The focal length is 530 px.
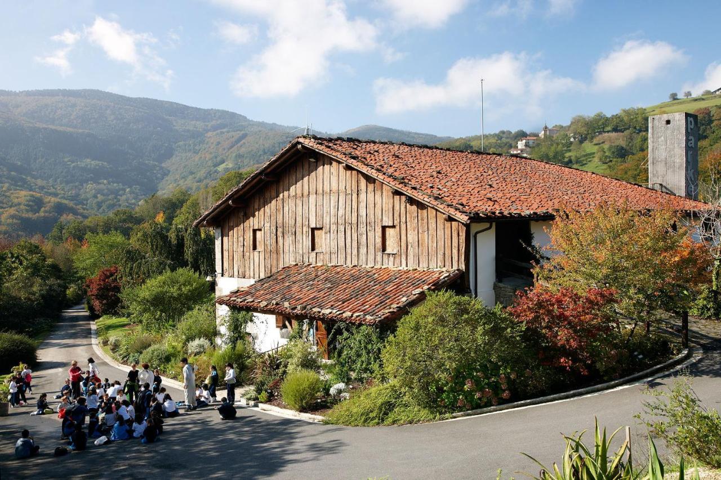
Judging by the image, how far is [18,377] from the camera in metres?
18.8

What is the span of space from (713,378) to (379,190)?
31.7 feet

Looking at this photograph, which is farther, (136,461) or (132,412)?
(132,412)

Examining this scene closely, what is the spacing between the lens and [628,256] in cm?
1226

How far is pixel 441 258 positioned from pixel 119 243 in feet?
177

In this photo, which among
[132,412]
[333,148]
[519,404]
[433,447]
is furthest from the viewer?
[333,148]

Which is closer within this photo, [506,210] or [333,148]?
[506,210]

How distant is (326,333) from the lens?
1537 cm

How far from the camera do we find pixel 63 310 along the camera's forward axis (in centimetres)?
5762

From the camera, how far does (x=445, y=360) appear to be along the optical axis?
413 inches

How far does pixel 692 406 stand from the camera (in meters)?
6.54

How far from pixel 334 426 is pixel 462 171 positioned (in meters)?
10.8

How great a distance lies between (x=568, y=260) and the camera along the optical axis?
13.1 meters

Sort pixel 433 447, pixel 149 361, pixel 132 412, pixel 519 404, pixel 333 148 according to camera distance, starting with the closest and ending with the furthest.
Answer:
pixel 433 447
pixel 519 404
pixel 132 412
pixel 333 148
pixel 149 361

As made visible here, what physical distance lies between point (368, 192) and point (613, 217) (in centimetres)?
706

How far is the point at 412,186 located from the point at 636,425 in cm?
837

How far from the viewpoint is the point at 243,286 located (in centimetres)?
1975

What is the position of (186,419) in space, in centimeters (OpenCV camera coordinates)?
(-447, 461, 1347)

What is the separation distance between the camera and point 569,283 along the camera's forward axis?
12922 mm

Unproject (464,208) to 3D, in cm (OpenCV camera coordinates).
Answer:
(272, -83, 1375)

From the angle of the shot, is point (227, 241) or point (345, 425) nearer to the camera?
point (345, 425)

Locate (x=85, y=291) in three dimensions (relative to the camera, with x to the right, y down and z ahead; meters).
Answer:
(-32.73, 6.18, 62.62)

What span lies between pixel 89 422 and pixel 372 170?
10.1 meters
